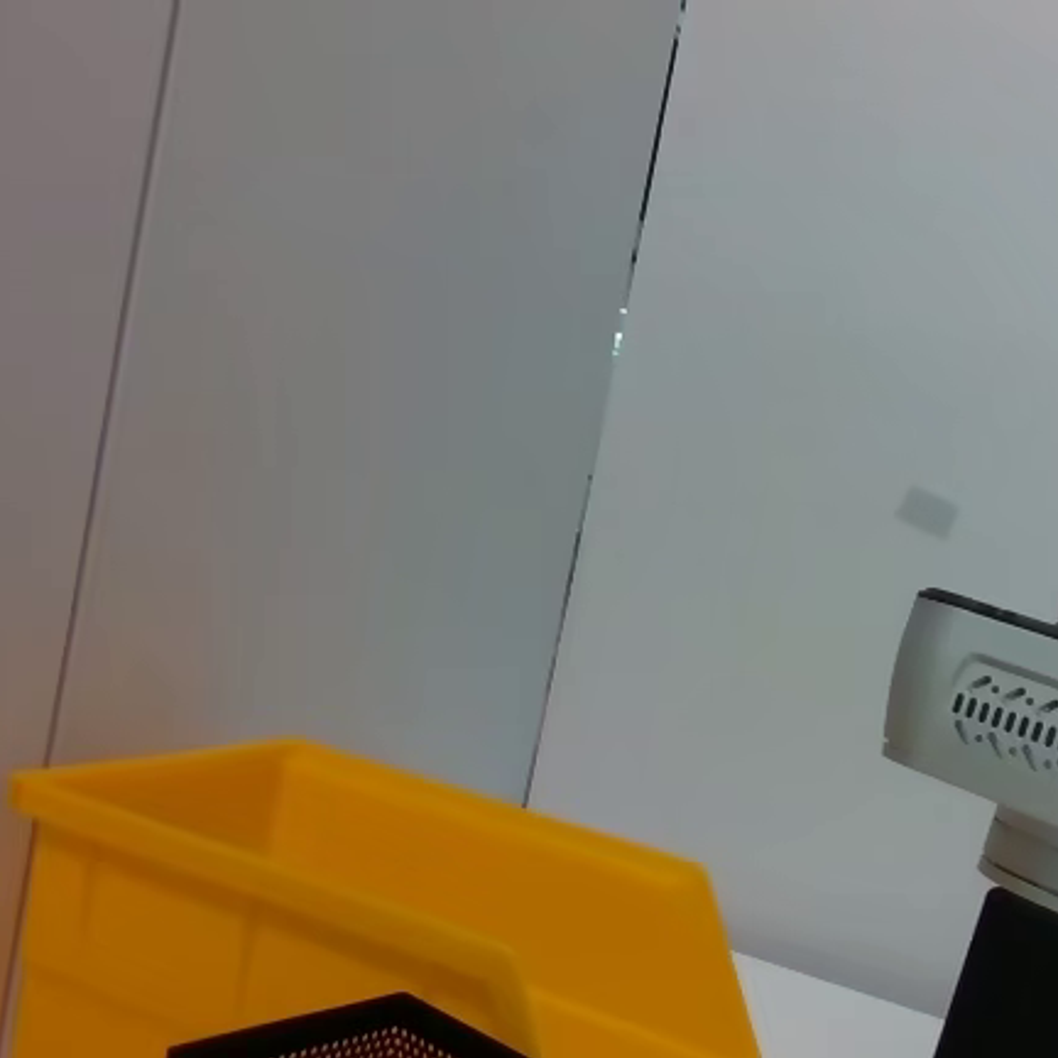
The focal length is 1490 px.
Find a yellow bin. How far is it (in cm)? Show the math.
Location: (214, 892)
Endpoints: (23, 958), (731, 958)
Size in pixels = 731 - 23 = 708 px
Real size: about 22.9 cm
Depth = focal length * real size / size in pixels = 1490 * 22.9 / 708 = 48.2 cm
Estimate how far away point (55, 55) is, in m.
0.46
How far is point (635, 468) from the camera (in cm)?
88.2
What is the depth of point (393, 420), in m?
0.68
